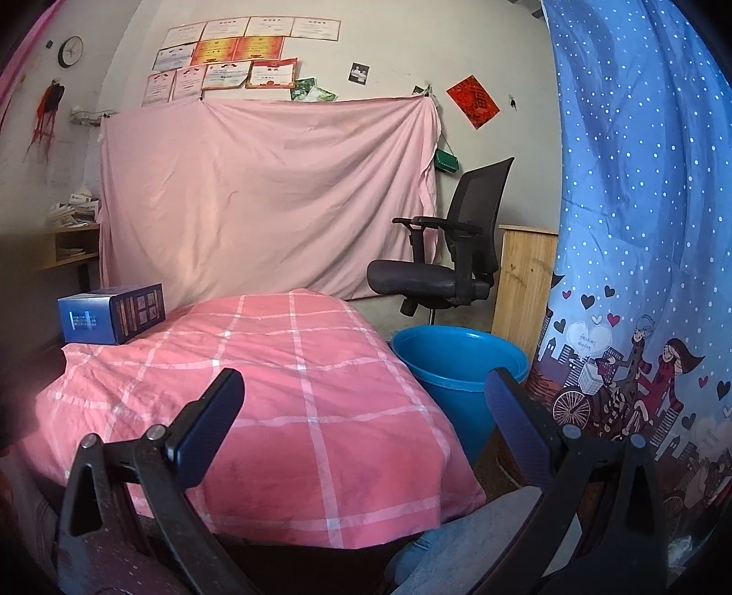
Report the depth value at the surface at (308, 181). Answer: Roughly 4.3 feet from the viewpoint.
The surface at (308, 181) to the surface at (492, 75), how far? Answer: Around 5.2 feet, point to point.
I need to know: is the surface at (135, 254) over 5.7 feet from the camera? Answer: nope
